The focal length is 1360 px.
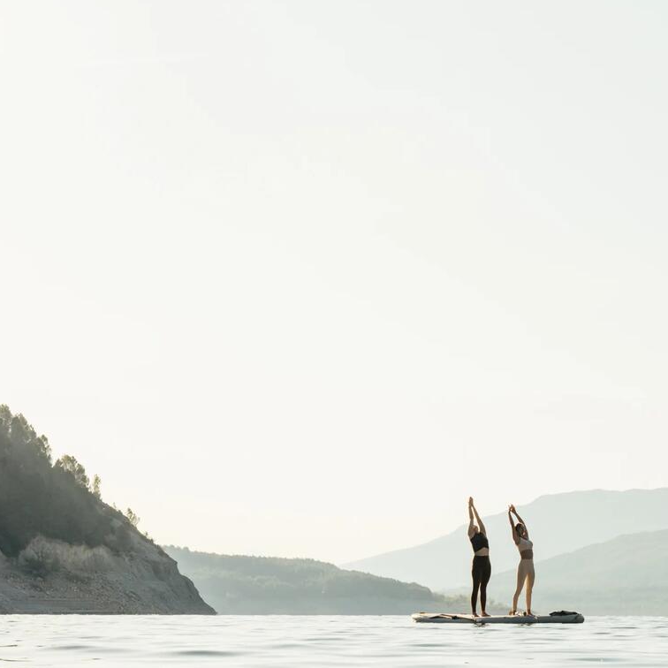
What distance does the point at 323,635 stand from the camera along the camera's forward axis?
115 feet

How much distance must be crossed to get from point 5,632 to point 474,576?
42.8ft

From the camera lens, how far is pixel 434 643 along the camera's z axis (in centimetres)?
2772

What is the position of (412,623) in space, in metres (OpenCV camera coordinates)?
(2.67, 9.90, 46.80)

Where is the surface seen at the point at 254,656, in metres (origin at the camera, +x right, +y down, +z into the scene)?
(-1.38, 5.60, 23.77)

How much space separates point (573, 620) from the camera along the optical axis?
38.6 m

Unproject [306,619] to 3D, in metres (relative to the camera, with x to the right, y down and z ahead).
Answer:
(-1.34, 13.75, 65.78)

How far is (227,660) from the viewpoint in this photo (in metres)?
22.2

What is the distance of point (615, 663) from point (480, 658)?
2103 mm

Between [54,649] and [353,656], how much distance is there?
247 inches

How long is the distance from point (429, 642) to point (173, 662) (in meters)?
8.28

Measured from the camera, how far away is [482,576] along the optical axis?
36803 millimetres

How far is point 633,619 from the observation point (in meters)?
60.1

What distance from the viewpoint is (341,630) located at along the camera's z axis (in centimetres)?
4020

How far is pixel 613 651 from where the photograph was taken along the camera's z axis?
24.6 m

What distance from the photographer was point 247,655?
24.1 meters
